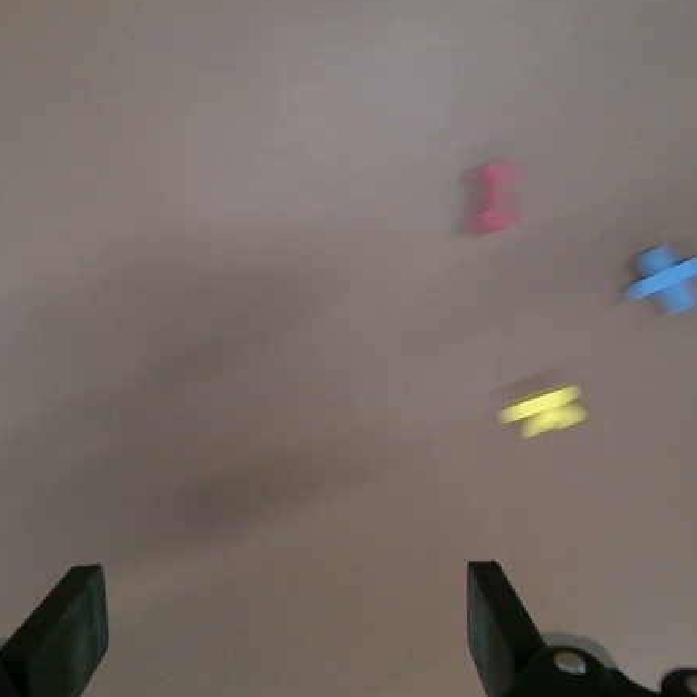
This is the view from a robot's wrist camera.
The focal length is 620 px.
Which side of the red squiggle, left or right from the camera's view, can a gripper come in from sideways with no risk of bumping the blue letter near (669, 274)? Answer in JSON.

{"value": "left"}

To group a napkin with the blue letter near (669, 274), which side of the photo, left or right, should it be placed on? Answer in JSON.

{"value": "right"}

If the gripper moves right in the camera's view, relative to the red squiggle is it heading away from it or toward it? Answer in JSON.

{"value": "toward it"}

